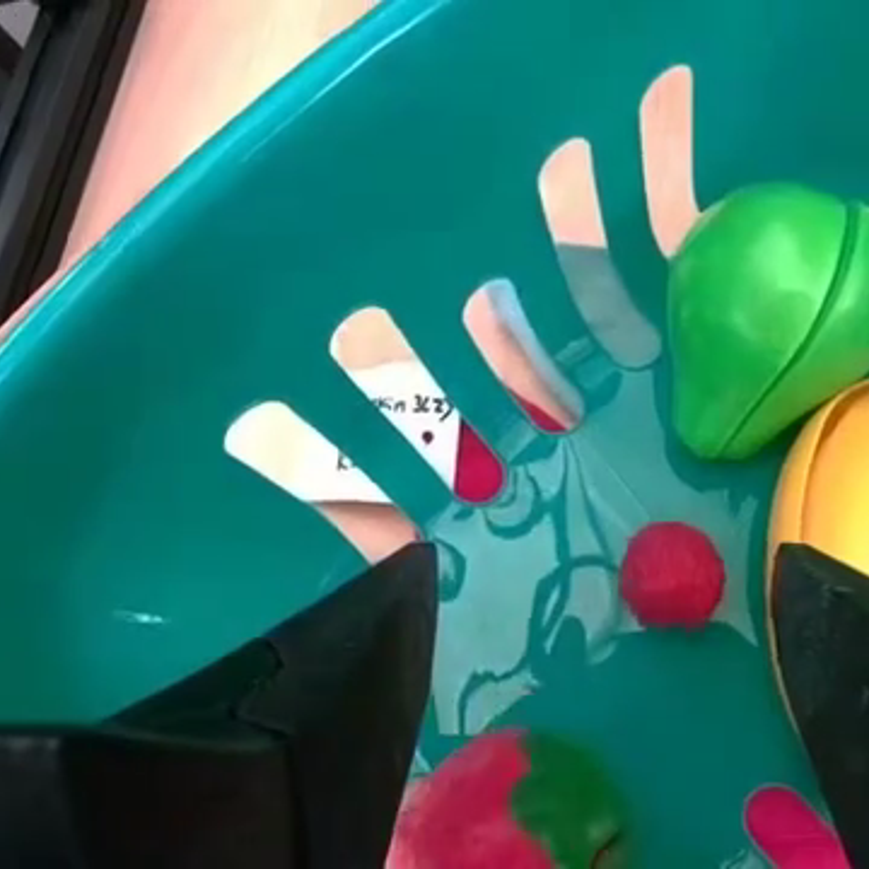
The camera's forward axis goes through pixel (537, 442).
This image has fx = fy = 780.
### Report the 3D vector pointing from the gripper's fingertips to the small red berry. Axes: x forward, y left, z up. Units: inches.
(2.5, -0.8, -0.4)

